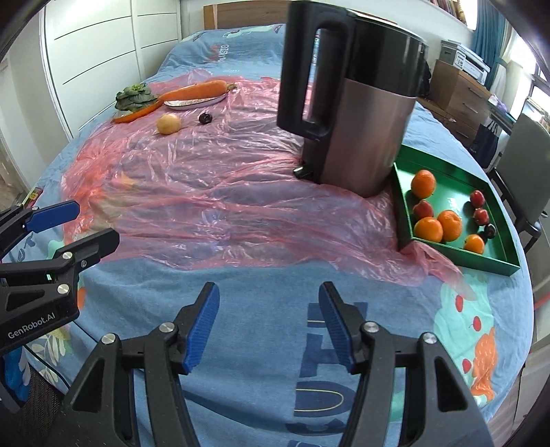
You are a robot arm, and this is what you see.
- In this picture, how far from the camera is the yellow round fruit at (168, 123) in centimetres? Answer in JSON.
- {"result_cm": 35.9}
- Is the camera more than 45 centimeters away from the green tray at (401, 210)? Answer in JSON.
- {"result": false}
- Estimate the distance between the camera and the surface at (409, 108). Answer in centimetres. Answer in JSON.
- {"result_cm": 17.3}
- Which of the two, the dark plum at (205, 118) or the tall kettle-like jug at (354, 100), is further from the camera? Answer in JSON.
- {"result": "dark plum"}
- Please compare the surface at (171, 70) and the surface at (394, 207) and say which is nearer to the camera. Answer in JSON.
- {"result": "surface at (394, 207)"}
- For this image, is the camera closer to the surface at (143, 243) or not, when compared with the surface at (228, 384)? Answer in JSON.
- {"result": false}
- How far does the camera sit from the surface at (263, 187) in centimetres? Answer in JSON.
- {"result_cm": 26.3}
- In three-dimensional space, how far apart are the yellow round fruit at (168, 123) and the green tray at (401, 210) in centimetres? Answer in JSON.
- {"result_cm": 44.1}
